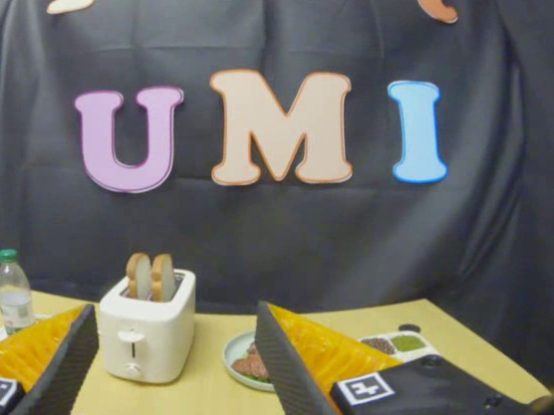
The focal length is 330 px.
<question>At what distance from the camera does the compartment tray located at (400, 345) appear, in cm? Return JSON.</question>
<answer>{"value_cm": 58.6}</answer>
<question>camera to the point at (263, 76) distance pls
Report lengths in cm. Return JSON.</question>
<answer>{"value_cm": 79.3}</answer>
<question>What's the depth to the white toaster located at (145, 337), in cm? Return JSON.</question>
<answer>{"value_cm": 41.9}</answer>
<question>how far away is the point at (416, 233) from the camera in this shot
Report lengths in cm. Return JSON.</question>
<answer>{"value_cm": 86.4}</answer>
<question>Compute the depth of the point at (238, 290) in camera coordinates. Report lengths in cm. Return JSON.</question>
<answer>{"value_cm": 84.3}</answer>
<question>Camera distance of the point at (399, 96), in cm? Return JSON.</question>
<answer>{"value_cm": 83.0}</answer>
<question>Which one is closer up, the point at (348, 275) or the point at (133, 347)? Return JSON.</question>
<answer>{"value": "point at (133, 347)"}</answer>
